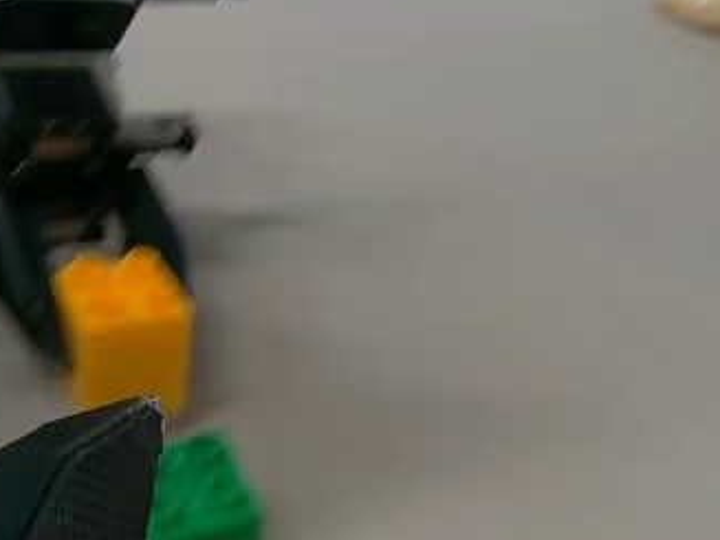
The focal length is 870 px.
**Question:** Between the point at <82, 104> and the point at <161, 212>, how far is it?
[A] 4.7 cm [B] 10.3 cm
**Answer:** A

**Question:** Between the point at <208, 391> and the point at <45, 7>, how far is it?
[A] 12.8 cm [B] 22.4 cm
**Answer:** A

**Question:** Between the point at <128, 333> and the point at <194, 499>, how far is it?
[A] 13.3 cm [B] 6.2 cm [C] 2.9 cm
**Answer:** B

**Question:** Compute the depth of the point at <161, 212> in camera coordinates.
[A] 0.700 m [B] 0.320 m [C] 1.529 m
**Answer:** B

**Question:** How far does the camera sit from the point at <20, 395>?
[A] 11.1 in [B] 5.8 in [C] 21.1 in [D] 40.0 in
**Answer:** A

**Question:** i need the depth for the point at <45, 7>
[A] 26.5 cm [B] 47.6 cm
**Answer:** A

